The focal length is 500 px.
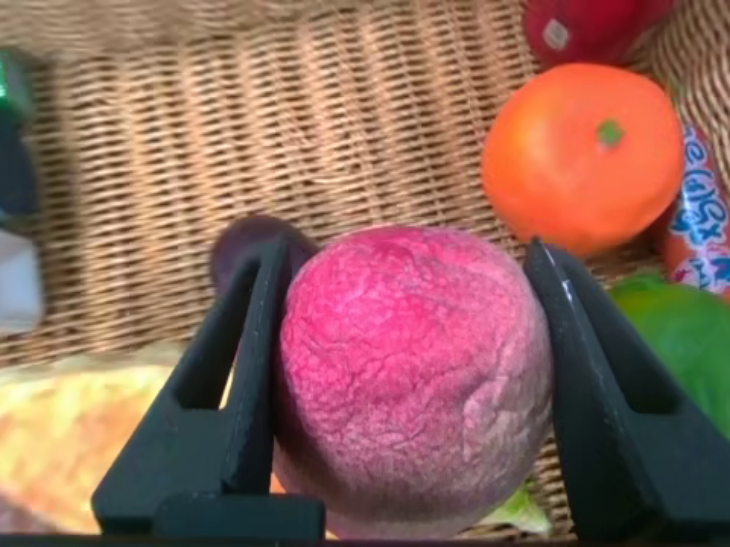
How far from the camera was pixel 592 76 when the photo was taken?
7.01 inches

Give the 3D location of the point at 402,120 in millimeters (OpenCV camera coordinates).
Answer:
(17, -71, 229)

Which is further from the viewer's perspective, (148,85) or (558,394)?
(148,85)

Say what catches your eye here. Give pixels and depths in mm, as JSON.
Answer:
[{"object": "pink fruit", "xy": [411, 373], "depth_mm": 91}]

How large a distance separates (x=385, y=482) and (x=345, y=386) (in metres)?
0.019

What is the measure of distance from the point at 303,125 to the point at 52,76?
0.120 metres

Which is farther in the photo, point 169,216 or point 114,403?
point 169,216

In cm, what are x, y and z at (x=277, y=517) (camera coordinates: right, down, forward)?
(-1.2, 3.3, 6.7)

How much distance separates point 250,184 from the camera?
22.5 centimetres

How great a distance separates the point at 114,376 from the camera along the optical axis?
15.4cm

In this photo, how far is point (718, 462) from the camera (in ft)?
0.249

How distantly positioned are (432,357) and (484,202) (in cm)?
14.6

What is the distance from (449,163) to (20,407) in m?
0.187

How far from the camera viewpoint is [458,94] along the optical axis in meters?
0.232

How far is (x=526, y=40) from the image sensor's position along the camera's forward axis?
0.232 metres

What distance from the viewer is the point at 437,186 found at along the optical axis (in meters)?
0.224

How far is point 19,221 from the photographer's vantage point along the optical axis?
211 millimetres
